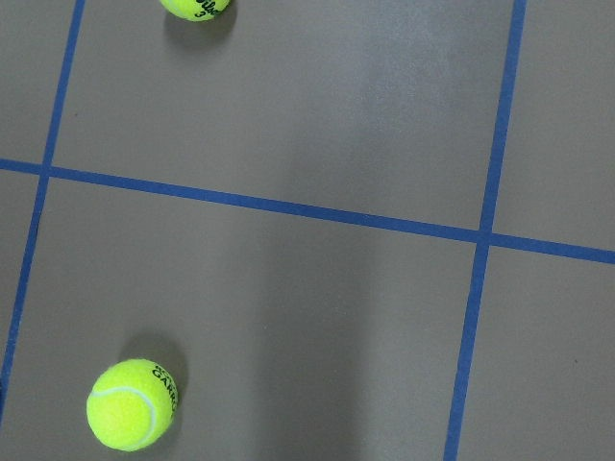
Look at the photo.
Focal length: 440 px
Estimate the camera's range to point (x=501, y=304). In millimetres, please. 355 millimeters
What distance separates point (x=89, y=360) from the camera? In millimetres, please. 403 millimeters
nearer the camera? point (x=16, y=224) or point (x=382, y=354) point (x=382, y=354)
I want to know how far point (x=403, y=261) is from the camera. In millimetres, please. 368 millimeters
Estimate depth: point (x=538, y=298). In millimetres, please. 351 millimeters
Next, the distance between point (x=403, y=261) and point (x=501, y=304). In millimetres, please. 84 millimeters
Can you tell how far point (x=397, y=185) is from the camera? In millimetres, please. 372 millimeters
